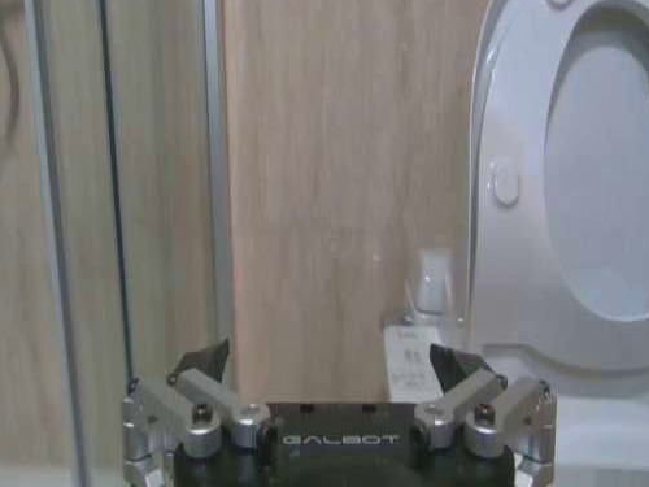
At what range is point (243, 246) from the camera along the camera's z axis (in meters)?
0.91

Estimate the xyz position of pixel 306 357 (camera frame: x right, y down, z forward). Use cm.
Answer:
(-3.9, 18.3, 91.7)

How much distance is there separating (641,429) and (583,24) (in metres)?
0.40

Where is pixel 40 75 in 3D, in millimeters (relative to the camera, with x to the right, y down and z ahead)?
(-223, -99, 321)

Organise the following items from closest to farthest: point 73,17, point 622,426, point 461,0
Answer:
point 73,17 < point 622,426 < point 461,0

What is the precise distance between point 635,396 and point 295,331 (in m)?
0.59

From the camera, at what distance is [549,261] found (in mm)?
522

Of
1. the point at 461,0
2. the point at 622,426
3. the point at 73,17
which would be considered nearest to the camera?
the point at 73,17

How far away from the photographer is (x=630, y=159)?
0.58 meters

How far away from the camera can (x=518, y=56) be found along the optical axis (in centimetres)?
55.7

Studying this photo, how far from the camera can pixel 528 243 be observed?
1.717ft

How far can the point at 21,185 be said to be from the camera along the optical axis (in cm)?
93.6

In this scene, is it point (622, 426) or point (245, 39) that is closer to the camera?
point (622, 426)

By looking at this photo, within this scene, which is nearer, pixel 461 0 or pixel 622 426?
pixel 622 426

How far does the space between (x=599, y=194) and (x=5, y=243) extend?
1.18m

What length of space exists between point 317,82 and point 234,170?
0.731 feet

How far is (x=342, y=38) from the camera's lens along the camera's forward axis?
0.84m

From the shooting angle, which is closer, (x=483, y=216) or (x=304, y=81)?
(x=483, y=216)

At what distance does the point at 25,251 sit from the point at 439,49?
0.98m

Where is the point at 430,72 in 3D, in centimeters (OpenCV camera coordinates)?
(21.1, -25.8, 83.8)

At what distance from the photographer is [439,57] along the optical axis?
83.4 centimetres

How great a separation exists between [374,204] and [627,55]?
1.491 feet

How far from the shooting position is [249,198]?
0.90m
